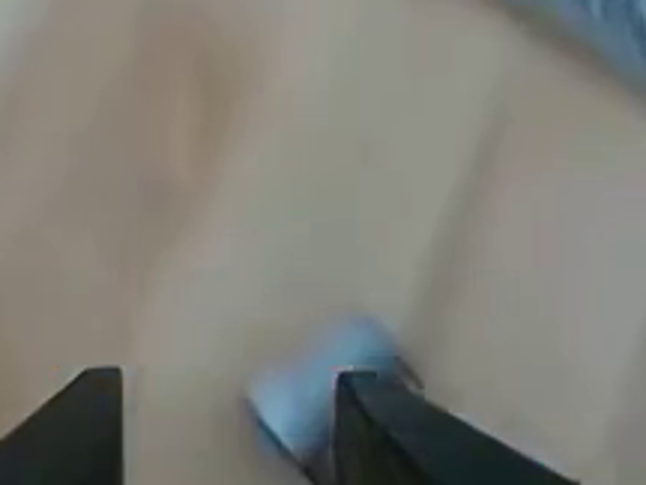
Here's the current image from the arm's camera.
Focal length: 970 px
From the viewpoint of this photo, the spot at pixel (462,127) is 0.193 metres away.
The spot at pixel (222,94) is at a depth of 0.175 metres.
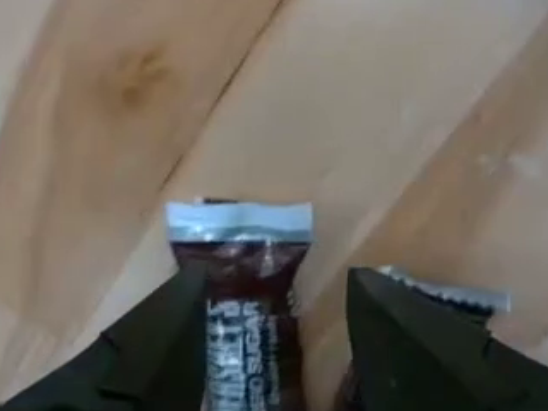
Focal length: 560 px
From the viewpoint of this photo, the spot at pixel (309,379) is 0.148 metres away.
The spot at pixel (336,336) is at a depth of 0.143 metres.
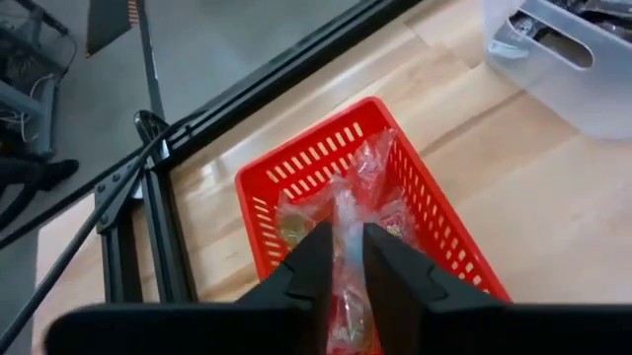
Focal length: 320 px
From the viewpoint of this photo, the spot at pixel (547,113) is 0.220 metres away.
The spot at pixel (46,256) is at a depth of 0.352 metres.
